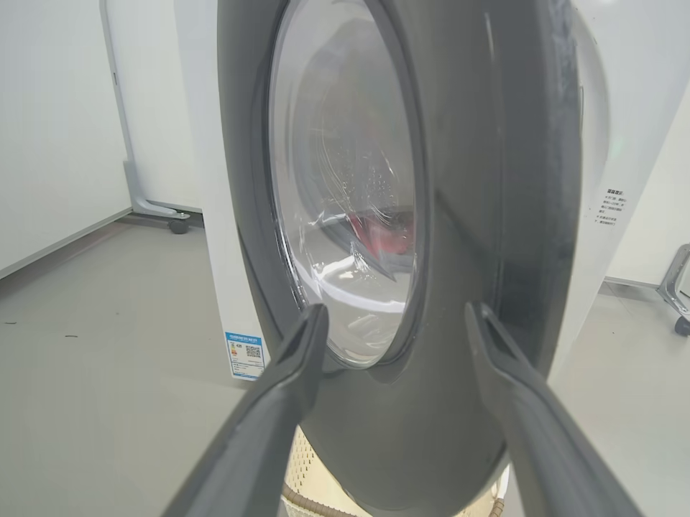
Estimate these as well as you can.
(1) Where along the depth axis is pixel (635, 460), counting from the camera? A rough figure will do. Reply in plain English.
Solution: Around 540 mm.
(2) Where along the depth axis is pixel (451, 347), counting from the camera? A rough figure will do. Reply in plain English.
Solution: Around 139 mm.
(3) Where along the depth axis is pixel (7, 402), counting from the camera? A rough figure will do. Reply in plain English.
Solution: Around 610 mm.
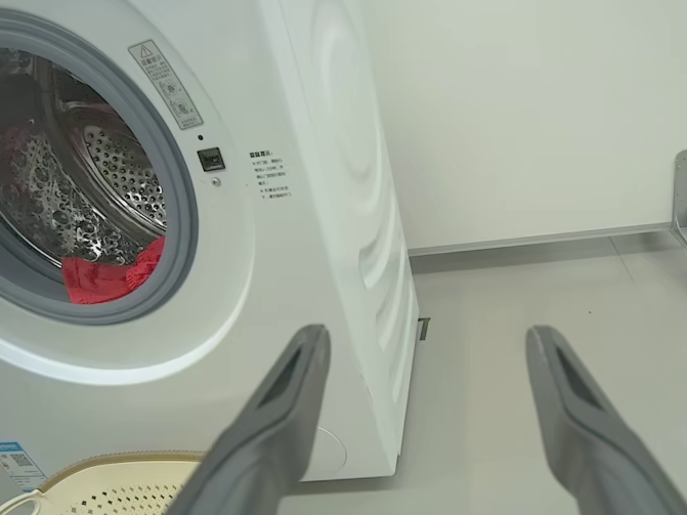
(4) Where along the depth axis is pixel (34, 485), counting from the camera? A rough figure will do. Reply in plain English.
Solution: Around 737 mm.
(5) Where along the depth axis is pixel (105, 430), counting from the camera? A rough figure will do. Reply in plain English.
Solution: Around 651 mm.
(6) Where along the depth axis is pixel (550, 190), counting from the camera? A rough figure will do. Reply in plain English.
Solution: Around 970 mm.
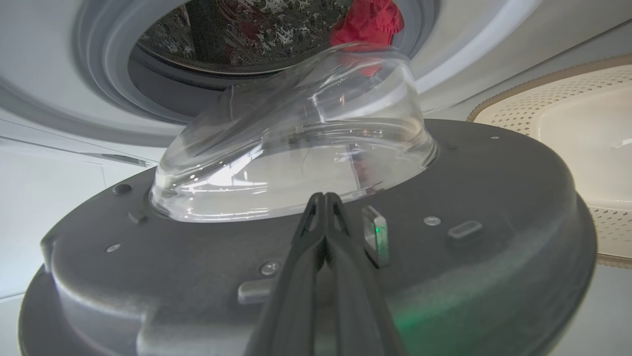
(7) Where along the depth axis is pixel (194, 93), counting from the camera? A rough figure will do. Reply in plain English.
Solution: Around 346 mm.
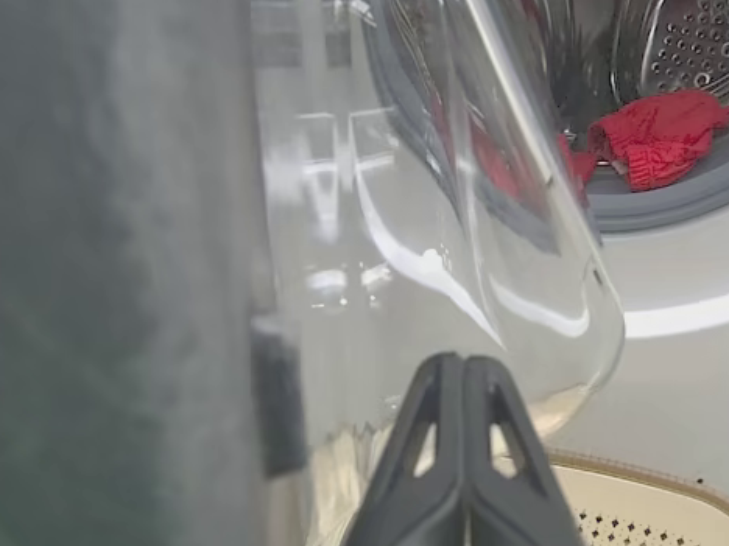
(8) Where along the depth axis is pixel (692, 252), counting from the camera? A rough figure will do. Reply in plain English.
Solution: Around 450 mm.
